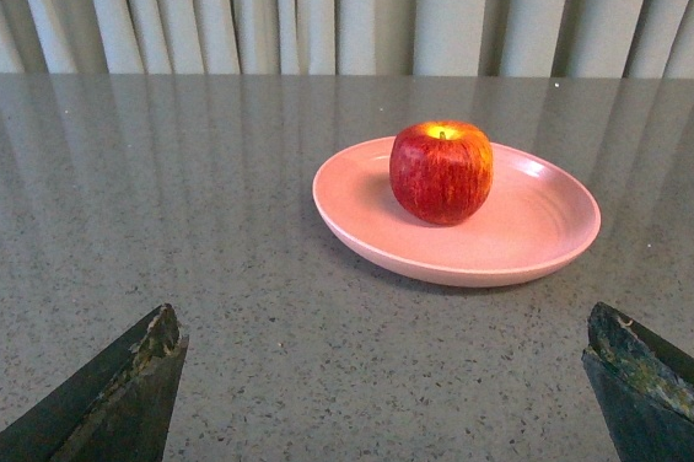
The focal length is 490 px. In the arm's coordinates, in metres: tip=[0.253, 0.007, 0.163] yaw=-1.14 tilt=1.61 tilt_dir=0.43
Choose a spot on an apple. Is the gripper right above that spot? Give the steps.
Apple: pixel (441, 171)
Spot straight below the gripper: below the image
Gap right in the image ≈ 0.063 m
Gap up in the image ≈ 0.206 m
Image right, in the arm's axes = (cos(yaw), sin(yaw)) = (cos(-1.14), sin(-1.14)) = (0.418, -0.909)
Image up, in the arm's axes = (-sin(yaw), cos(yaw)) = (0.909, 0.418)
Move = gap right * image right + gap up * image up = 0.063 * (0.418, -0.909) + 0.206 * (0.909, 0.418) = (0.214, 0.029) m
Goal = tip + move = (0.253, 0.007) + (0.214, 0.029) = (0.467, 0.036) m
Length of the move = sqrt(0.214^2 + 0.029^2) = 0.216 m
Lined up (within 0.02 m)? 0.216 >= 0.02, so no
